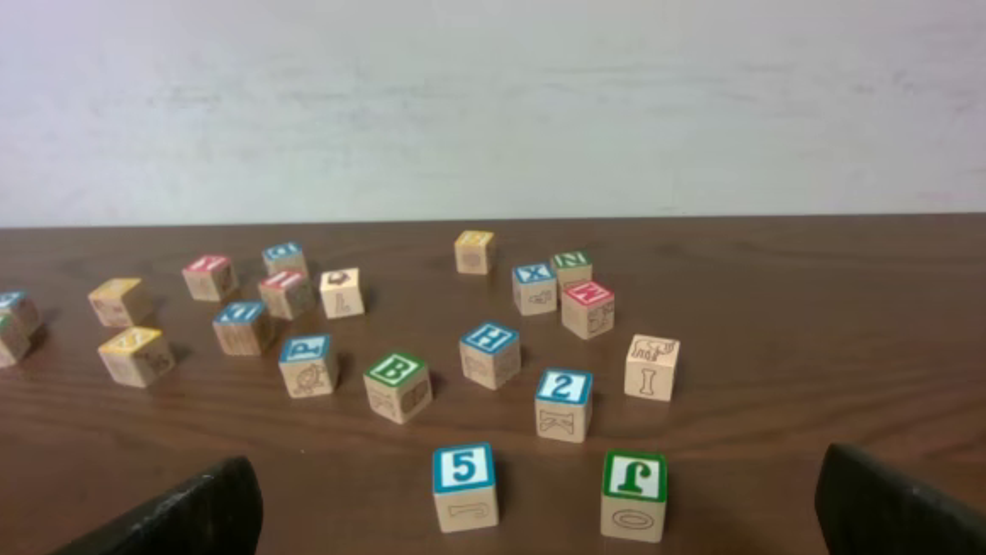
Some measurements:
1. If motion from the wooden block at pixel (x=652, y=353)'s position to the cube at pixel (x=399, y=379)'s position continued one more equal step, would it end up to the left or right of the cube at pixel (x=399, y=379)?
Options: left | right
left
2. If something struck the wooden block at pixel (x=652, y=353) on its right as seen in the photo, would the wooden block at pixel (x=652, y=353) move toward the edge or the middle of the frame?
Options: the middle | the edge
the middle
